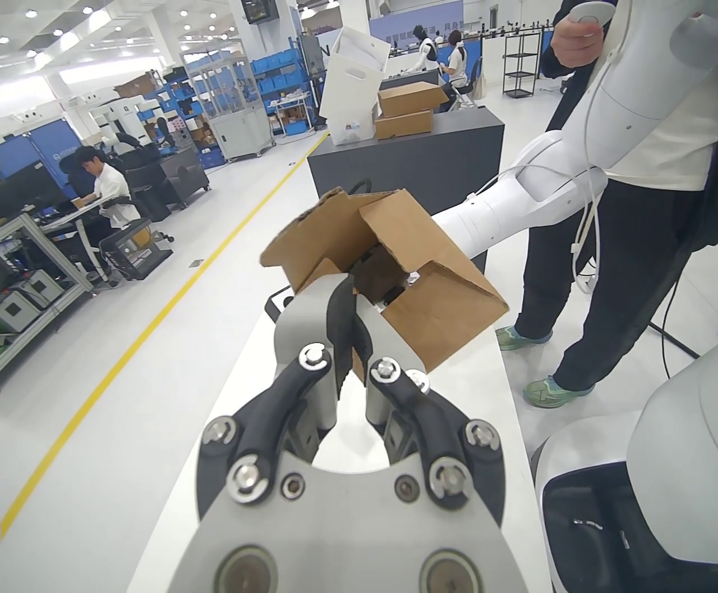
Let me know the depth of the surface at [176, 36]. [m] ~5.22 m
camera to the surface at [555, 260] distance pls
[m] ~0.81 m
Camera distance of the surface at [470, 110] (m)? ~1.12 m
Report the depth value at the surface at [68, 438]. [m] ~1.37 m
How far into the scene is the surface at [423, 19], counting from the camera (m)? ~4.99 m
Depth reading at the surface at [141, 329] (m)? ~1.94 m
